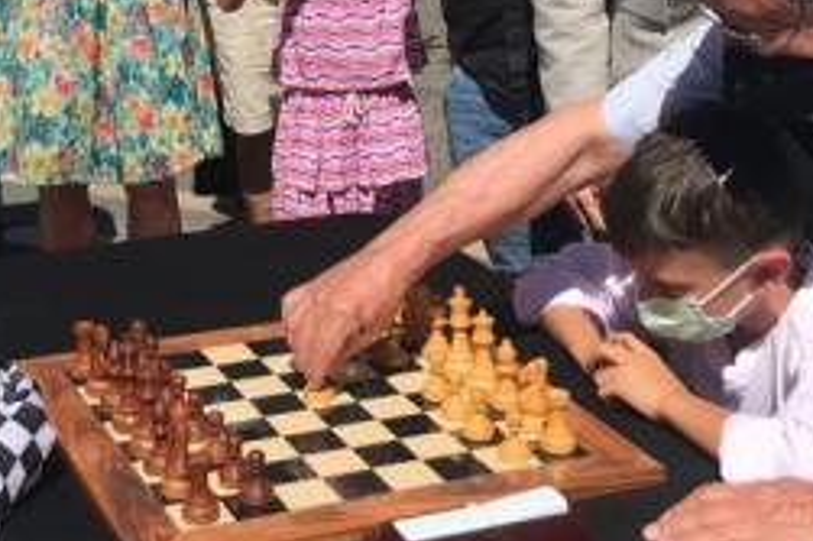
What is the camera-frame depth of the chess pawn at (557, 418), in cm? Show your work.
Opposite edges: (553, 387), (561, 458)
Physical span parallel to the image plane: about 8.3 cm
Span in the image = sqrt((561 - 553)^2 + (458 - 387)^2) = 71 px
Focal length: about 1640 px
Depth = focal length * physical span / span in the image = 1640 * 8.3 / 71 = 191.7 cm
